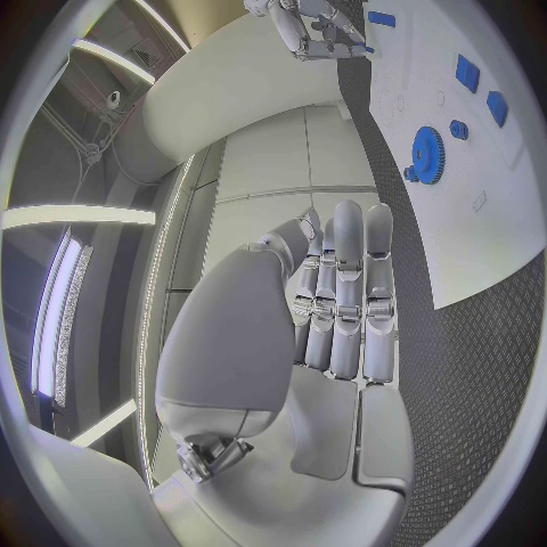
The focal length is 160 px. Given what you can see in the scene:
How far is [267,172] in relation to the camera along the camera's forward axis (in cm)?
124.5

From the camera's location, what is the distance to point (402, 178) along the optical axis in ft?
0.661

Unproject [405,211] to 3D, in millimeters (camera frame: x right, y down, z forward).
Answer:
(237, -94, 216)

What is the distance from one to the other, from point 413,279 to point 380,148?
9.65 inches

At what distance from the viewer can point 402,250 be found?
24.7cm

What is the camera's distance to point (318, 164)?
3.748ft

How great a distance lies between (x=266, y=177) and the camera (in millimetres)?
1236

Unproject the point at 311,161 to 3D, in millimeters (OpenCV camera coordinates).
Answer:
(303, -762, 1138)

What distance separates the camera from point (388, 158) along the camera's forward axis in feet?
0.785

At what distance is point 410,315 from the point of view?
0.223 m

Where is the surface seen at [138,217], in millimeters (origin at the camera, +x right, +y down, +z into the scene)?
(-1275, -438, 1074)

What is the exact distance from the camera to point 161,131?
1023 millimetres

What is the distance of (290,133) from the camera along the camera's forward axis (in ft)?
3.897
